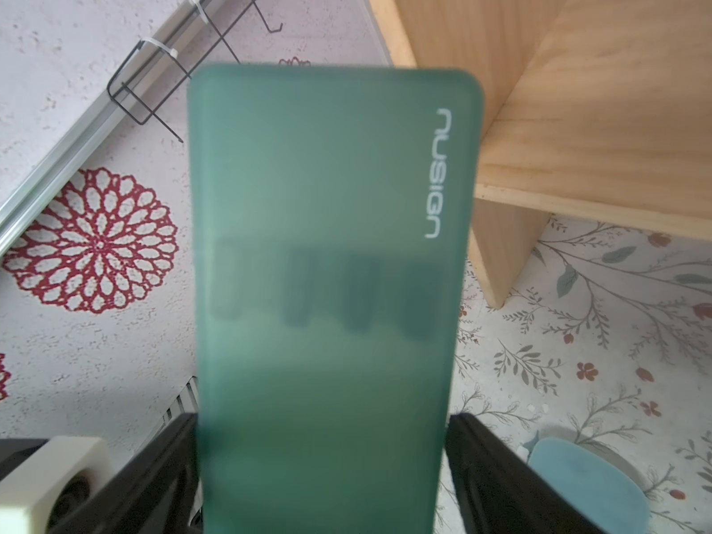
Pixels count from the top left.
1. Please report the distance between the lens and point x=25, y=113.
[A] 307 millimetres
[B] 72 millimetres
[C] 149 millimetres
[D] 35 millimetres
A
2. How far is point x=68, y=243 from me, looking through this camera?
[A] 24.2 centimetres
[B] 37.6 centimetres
B
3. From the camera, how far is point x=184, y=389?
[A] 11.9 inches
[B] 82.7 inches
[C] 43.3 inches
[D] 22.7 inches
D
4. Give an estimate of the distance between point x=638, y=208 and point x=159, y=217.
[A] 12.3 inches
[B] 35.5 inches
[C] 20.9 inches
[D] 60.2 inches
C
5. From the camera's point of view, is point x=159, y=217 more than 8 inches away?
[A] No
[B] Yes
B
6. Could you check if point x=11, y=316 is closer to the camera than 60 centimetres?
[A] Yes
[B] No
A
